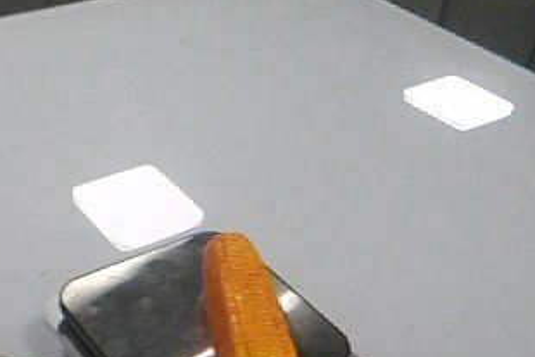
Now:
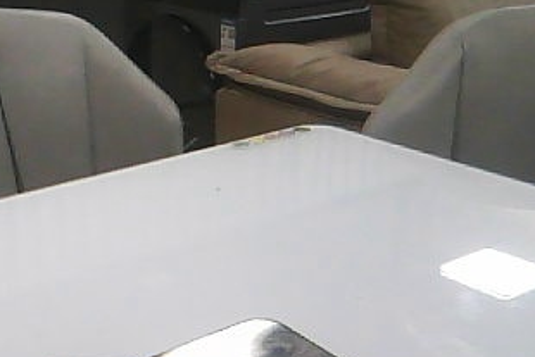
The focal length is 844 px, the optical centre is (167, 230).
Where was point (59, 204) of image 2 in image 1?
[5, 42]
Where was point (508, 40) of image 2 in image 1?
out of view
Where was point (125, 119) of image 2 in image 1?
out of view
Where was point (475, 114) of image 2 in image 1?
out of view
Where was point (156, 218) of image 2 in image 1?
[112, 71]
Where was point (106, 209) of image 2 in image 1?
[57, 54]
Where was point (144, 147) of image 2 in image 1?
out of view
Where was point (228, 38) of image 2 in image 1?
out of view
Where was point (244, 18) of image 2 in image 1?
out of view
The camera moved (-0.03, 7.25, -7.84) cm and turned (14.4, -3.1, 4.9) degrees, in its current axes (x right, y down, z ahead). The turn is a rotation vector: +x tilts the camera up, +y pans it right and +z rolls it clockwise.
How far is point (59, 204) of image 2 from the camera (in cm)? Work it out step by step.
In image 1: (5, 42)
Lens distortion: small
Without the rotation = (5, 42) rotated by (-14.4, 3.1, -4.9) degrees = (49, 270)
Disparity in y = 270 - 204 = 66 px
Pixels from centre = 270 - 230 = 40 px
Depth = (focal length * move down - pixels from centre * move ahead) / disparity = (844 * 7.25 - 40 * (-7.84)) / 66 = (6119 - (-313.6)) / 66 = 6432.6 / 66 = 97.5 cm
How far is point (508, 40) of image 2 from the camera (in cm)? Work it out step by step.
In image 1: out of view, so can't triangulate
Depth ~ 120.5 cm
